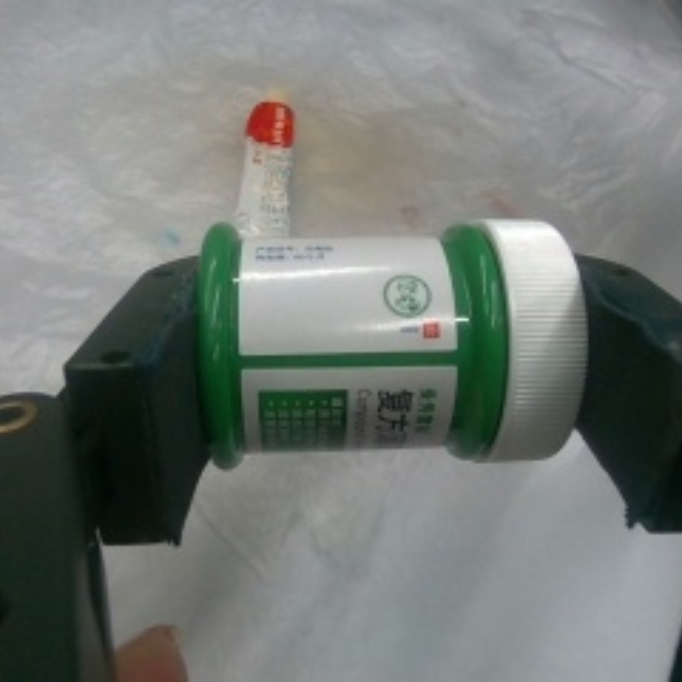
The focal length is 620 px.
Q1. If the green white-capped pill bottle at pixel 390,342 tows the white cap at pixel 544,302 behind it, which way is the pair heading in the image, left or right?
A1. left

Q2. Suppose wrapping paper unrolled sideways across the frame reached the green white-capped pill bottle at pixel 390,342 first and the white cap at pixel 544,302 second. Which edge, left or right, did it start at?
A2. left

